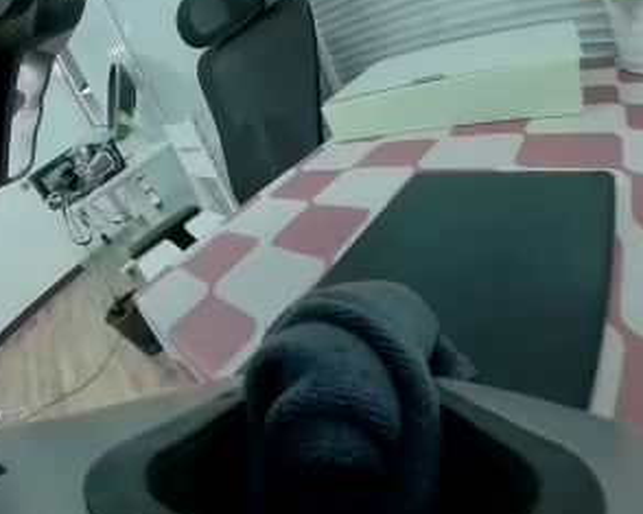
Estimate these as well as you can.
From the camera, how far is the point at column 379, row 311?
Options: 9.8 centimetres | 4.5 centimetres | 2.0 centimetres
9.8 centimetres

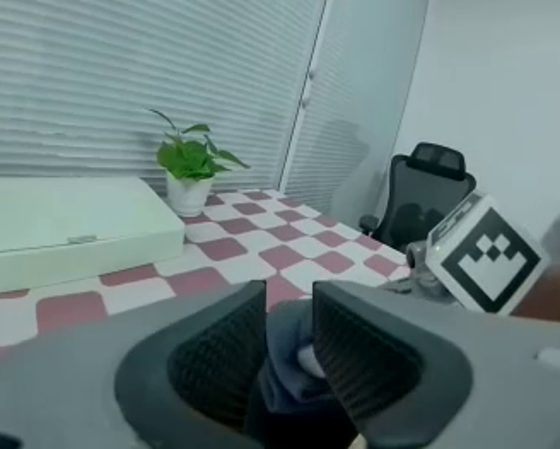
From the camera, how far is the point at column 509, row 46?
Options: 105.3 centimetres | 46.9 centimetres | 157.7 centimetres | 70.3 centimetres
105.3 centimetres

